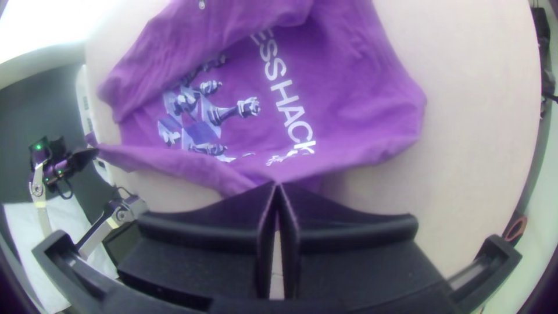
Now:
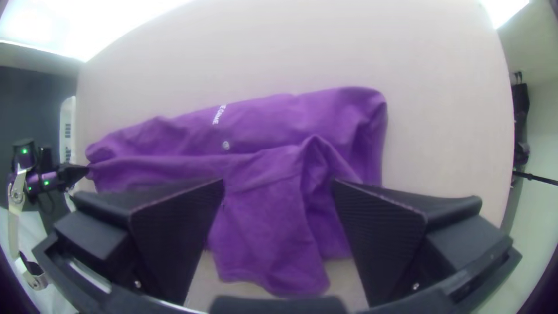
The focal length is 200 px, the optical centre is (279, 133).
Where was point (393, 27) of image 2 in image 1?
out of view
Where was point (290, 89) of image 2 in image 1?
out of view
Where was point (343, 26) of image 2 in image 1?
out of view
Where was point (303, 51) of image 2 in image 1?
out of view
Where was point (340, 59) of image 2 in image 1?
out of view
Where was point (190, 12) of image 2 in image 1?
out of view
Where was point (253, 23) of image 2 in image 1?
out of view
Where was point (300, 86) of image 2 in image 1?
out of view
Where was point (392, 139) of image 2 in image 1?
out of view
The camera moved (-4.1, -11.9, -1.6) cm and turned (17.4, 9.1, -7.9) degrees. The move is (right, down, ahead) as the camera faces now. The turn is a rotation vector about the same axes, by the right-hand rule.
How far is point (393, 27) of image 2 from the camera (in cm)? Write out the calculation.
Same point in image 1: out of view, so can't triangulate
Estimated depth ≈ 20.7 cm
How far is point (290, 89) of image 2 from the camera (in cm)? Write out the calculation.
Same point in image 1: out of view, so can't triangulate
Estimated depth ≈ 24.3 cm
